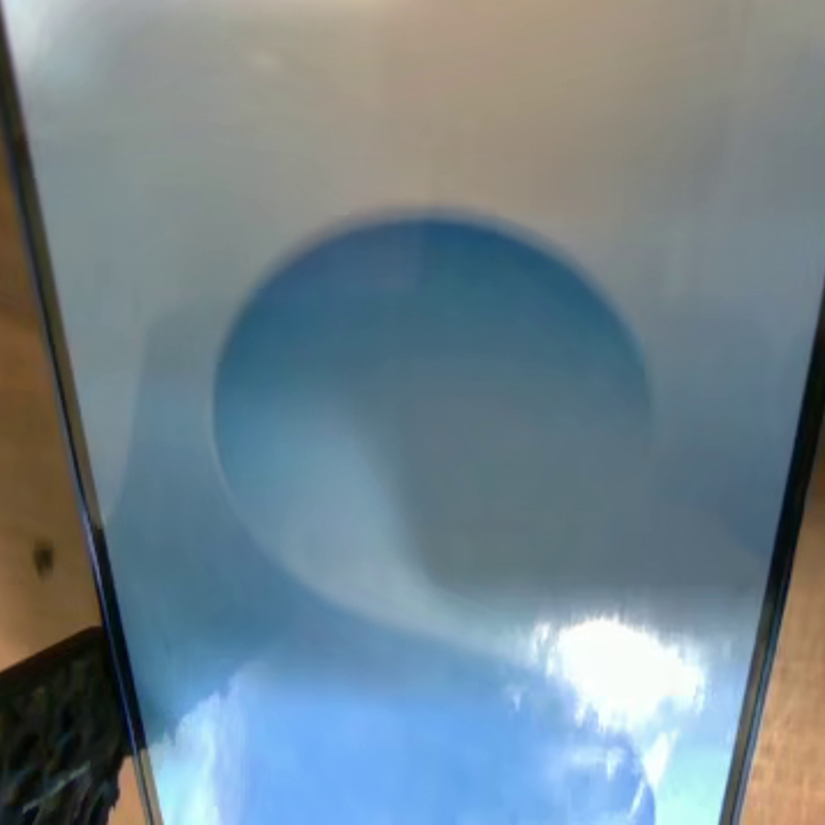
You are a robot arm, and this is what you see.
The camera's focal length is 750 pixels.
<question>Q: Based on the wrist camera image, which vertical direction must the end effector shift to point directly at the phone seen at 442,225?
A. down B. up</question>
<answer>B</answer>
<question>How far must the arm move sideways so the gripper is aligned with the phone seen at 442,225 (cm)?</question>
<answer>0.4 centimetres to the left</answer>
